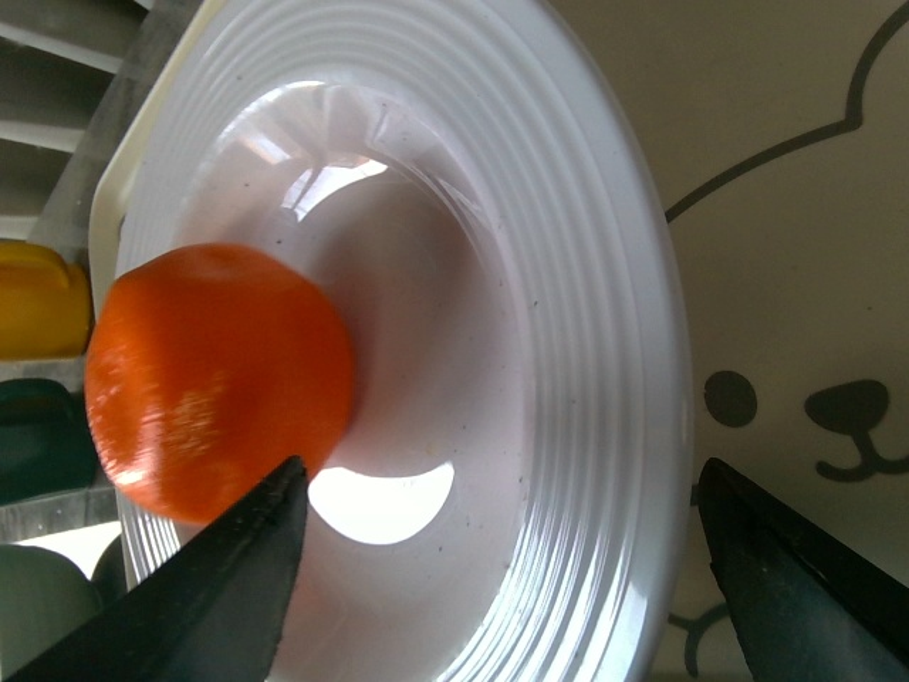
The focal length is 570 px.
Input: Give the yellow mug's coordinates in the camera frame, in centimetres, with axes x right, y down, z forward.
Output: [-24.8, -3.0, 34.0]
